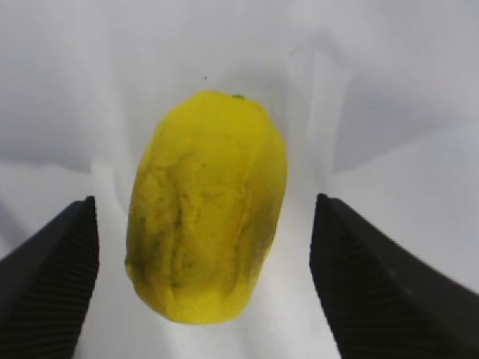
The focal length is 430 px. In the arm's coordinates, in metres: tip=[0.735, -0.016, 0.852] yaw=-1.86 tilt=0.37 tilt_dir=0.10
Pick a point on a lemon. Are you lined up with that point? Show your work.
Lemon: pixel (205, 208)
Where the gripper would land: (202, 228)
Gap right in the image ≈ 0.003 m
Gap up in the image ≈ 0.009 m
Image right, in the arm's axes = (cos(yaw), sin(yaw)) = (cos(-1.86), sin(-1.86)) = (-0.285, -0.958)
Image up, in the arm's axes = (-sin(yaw), cos(yaw)) = (0.958, -0.285)
Move = gap right * image right + gap up * image up = 0.003 * (-0.285, -0.958) + 0.009 * (0.958, -0.285) = (0.008, -0.005) m
Goal = tip + move = (0.735, -0.016) + (0.008, -0.005) = (0.743, -0.021) m
Length of the move = sqrt(0.008^2 + (-0.005)^2) = 0.009 m
Lined up (within 0.02 m)? 0.009 < 0.02, so yes
